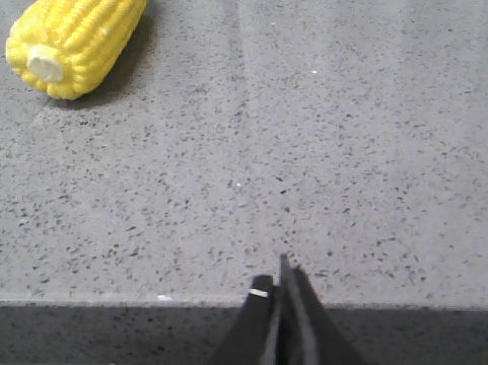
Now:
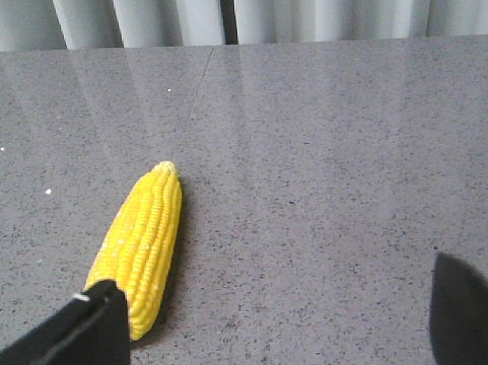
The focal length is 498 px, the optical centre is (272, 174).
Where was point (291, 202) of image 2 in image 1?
[279, 6]
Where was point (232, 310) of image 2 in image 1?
[203, 80]
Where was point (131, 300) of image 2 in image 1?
[70, 29]
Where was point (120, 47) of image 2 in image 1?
out of view
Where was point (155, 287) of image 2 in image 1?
[104, 31]
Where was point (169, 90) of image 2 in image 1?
out of view
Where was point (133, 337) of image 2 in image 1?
[74, 85]
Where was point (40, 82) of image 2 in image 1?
out of view
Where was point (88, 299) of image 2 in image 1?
on the gripper
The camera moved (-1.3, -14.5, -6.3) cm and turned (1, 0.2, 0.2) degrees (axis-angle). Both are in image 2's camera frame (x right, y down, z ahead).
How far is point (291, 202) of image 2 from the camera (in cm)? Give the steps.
In image 1: (279, 6)
Lens distortion: small
Corrected for the turn = (279, 6) rotated by (-1, -0.2, -0.2) degrees = (277, 16)
Disparity in y = 16 - 202 = -186 px
Pixels from centre = 16 - 174 = -158 px
Depth = (focal length * move down - pixels from centre * move ahead) / disparity = (498 * (-14.5) - (-158) * (-6.3)) / (-186) = (-7221 - 995.4) / (-186) = -8216.4 / (-186) = 44.2 cm
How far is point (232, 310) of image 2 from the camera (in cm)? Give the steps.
In image 1: (203, 80)
Lens distortion: small
Corrected for the turn = (203, 80) rotated by (-1, -0.2, -0.2) degrees = (201, 89)
Disparity in y = 89 - 310 = -221 px
Pixels from centre = 89 - 174 = -85 px
Depth = (focal length * move down - pixels from centre * move ahead) / disparity = (498 * (-14.5) - (-85) * (-6.3)) / (-221) = (-7221 - 535.5) / (-221) = -7756.5 / (-221) = 35.1 cm
